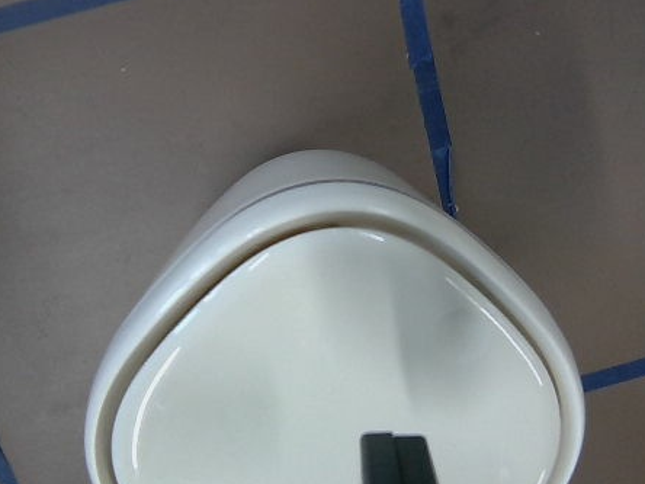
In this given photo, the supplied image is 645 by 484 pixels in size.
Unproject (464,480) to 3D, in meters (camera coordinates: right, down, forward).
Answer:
(0.040, 0.068, 0.192)

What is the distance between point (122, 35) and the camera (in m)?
0.286

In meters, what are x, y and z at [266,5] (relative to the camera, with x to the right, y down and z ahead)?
(-0.024, -0.100, 0.286)

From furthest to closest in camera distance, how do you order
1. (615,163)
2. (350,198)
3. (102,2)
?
(615,163) → (102,2) → (350,198)

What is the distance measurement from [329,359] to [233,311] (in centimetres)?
2.9

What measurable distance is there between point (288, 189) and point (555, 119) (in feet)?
0.580

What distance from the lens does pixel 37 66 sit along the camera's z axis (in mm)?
287

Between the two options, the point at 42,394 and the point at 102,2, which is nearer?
the point at 102,2

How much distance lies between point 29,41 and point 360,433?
215mm

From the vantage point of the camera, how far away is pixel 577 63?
11.76 inches

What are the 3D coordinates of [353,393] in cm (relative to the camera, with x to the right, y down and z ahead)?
(0.8, 4.1, 18.2)

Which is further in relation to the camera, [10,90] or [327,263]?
[10,90]

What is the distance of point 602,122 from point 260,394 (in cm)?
21.4

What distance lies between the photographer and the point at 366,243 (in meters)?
0.171

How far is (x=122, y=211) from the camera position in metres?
0.305

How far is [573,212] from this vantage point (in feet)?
1.039

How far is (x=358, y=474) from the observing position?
189 millimetres

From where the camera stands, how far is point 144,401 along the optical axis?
18.0 centimetres

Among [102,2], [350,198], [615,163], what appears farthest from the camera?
[615,163]

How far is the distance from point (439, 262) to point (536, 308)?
0.105 ft

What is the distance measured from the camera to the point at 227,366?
17.8cm

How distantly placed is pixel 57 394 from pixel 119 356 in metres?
0.169
